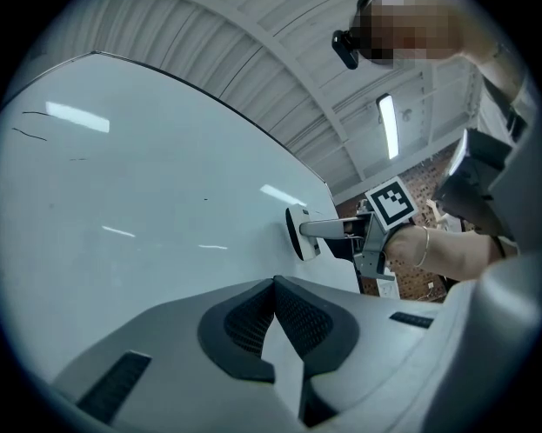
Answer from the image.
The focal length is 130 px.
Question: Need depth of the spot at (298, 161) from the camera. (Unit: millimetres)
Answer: 558 mm

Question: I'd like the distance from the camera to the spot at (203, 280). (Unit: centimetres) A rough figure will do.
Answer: 13 cm

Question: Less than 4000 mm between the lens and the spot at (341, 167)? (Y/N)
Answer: Y

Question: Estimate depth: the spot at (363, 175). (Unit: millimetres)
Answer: 2123 mm

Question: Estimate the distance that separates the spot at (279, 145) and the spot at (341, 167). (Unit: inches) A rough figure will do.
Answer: 82 in

